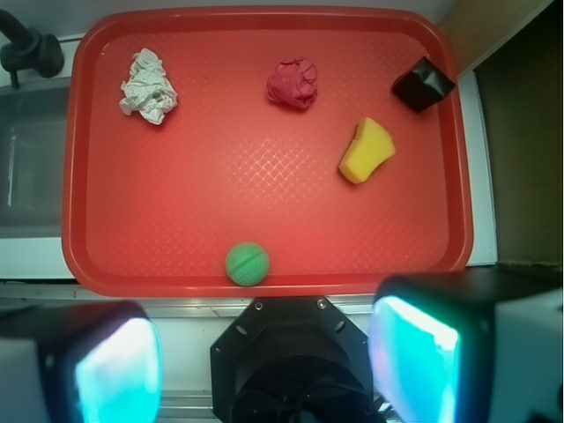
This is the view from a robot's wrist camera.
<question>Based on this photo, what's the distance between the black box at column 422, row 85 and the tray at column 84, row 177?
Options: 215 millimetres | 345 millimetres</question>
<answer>345 millimetres</answer>
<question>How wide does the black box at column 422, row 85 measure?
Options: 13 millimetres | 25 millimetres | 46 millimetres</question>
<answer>46 millimetres</answer>
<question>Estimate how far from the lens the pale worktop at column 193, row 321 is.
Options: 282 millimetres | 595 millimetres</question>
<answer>282 millimetres</answer>
